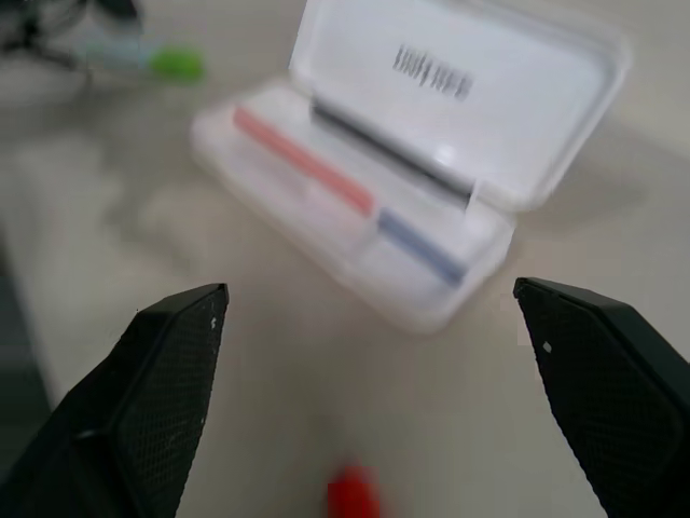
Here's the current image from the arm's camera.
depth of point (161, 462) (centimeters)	6.4
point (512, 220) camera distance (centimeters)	24.4
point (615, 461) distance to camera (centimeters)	6.6
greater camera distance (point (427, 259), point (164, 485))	point (427, 259)
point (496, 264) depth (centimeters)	22.7
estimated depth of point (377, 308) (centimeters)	20.4
